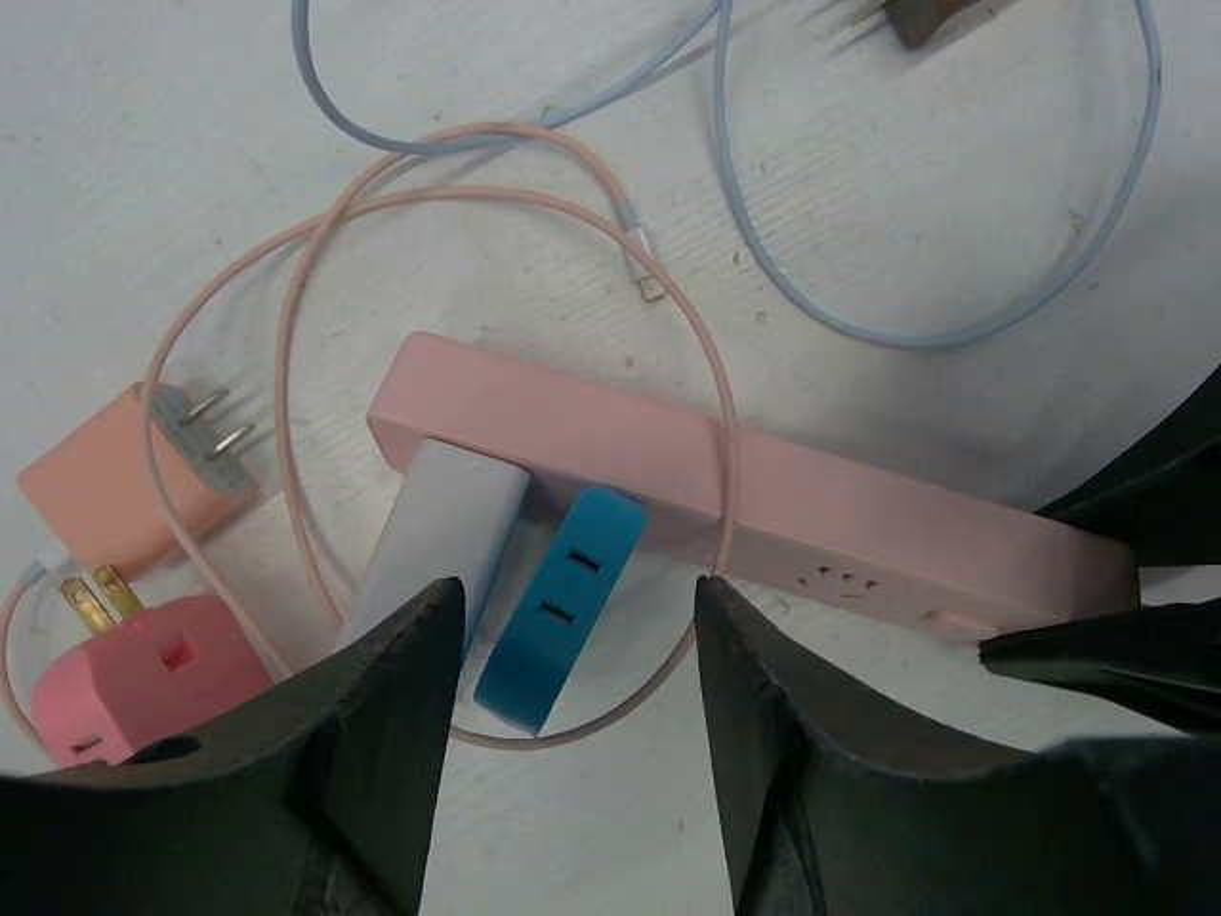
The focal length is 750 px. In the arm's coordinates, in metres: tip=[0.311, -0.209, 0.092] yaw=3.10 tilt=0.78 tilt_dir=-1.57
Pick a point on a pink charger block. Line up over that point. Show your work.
Pink charger block: pixel (176, 666)
Going straight down, the gripper lands at: (586, 573)
Error right in the picture ~ -0.111 m
Error up in the picture ~ -0.034 m
Picture right, in the arm's axes = (cos(yaw), sin(yaw)) = (cos(3.10), sin(3.10)) = (-0.999, 0.042)
Picture up, in the arm's axes = (-sin(yaw), cos(yaw)) = (-0.042, -0.999)
Move = error right * picture right + error up * picture up = -0.111 * (-0.999, 0.042) + (-0.034) * (-0.042, -0.999) = (0.112, 0.029) m
New position = tip + move = (0.311, -0.209) + (0.112, 0.029) = (0.423, -0.180) m
Distance to move = sqrt(0.112**2 + 0.029**2) = 0.116 m
Lined up before moving (within 0.02 m)? 0.116 >= 0.02, so no
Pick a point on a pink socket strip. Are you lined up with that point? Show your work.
Pink socket strip: pixel (849, 535)
Going straight down, the gripper lands at: (586, 573)
Error right in the picture ~ 0.063 m
Error up in the picture ~ 0.006 m
Picture right, in the arm's axes = (cos(yaw), sin(yaw)) = (cos(3.10), sin(3.10)) = (-0.999, 0.042)
Picture up, in the arm's axes = (-sin(yaw), cos(yaw)) = (-0.042, -0.999)
Move = error right * picture right + error up * picture up = 0.063 * (-0.999, 0.042) + 0.006 * (-0.042, -0.999) = (-0.063, -0.003) m
New position = tip + move = (0.311, -0.209) + (-0.063, -0.003) = (0.248, -0.212) m
Distance to move = sqrt((-0.063)**2 + (-0.003)**2) = 0.063 m
Lined up (within 0.02 m)? 0.063 >= 0.02, so no
